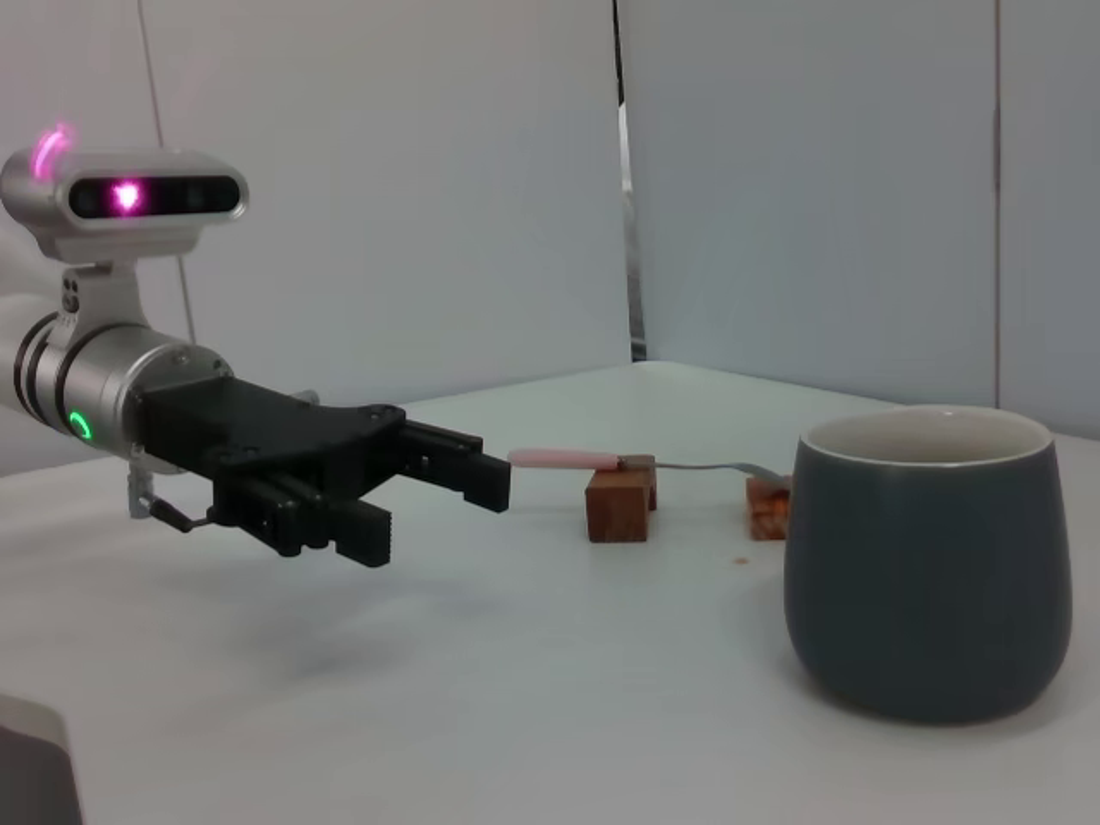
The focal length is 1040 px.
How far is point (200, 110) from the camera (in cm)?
81.1
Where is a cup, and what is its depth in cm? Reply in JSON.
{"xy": [930, 600], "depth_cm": 32.1}
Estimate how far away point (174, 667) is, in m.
0.425
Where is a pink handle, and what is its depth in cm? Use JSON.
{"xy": [537, 459], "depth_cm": 58.7}
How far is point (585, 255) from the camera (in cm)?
97.7
